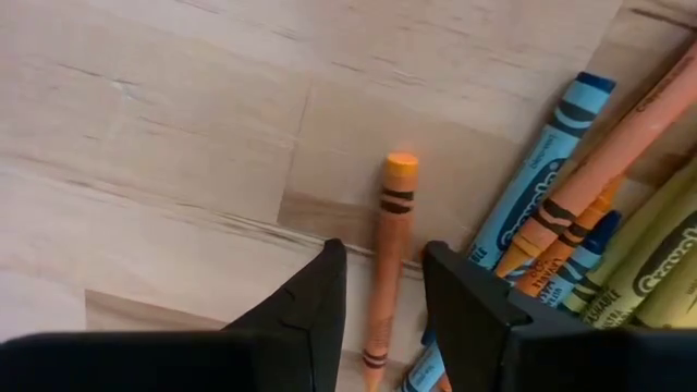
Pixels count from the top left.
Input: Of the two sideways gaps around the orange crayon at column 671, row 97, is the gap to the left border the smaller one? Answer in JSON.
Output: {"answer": "no"}
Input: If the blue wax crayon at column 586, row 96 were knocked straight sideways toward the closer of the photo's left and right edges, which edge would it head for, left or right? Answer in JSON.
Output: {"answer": "right"}
